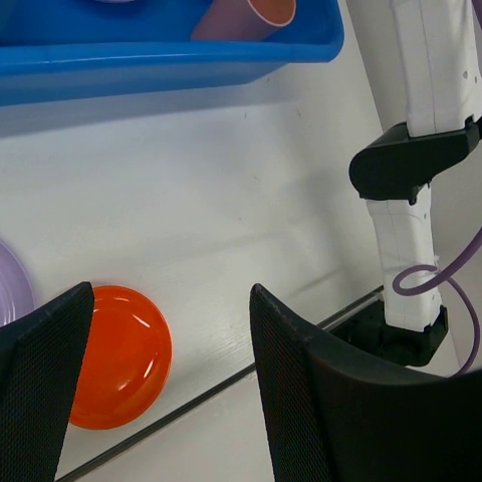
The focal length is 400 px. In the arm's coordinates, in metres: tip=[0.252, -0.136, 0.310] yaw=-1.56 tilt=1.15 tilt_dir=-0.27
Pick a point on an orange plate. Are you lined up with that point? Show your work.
Orange plate: pixel (119, 353)
Spot straight below the gripper: (27, 307)
Offset right in the picture ≈ 0.100 m
Offset up in the picture ≈ -0.049 m
Picture right, in the arm's axes = (cos(yaw), sin(yaw)) = (cos(-1.56), sin(-1.56)) = (0.011, -1.000)
Picture up, in the arm's axes = (-sin(yaw), cos(yaw)) = (1.000, 0.011)
Move = offset right × picture right + offset up × picture up = 0.100 × (0.011, -1.000) + (-0.049) × (1.000, 0.011) = (-0.048, -0.101) m
Goal = tip + move = (0.252, -0.136) + (-0.048, -0.101) = (0.204, -0.237) m
Length of the move = √((-0.048)² + (-0.101)²) = 0.112 m
Lined up (within 0.02 m)? 0.112 ≥ 0.02, so no
